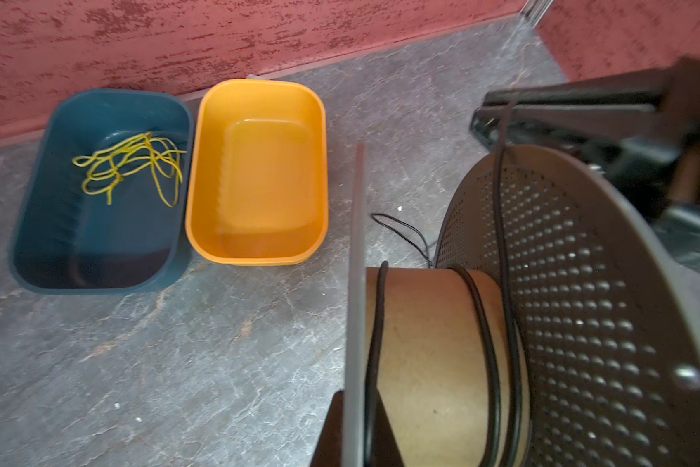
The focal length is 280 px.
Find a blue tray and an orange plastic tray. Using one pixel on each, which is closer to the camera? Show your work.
Blue tray: at (87, 246), depth ≈ 35.7 cm
Orange plastic tray: at (257, 195), depth ≈ 41.0 cm
Comparison: 35.7 < 41.0
Closer to the camera: blue tray
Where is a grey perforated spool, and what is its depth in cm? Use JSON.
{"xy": [637, 426], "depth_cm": 6.2}
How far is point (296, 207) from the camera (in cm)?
41.2
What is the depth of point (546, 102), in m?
0.15
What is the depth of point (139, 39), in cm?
37.0
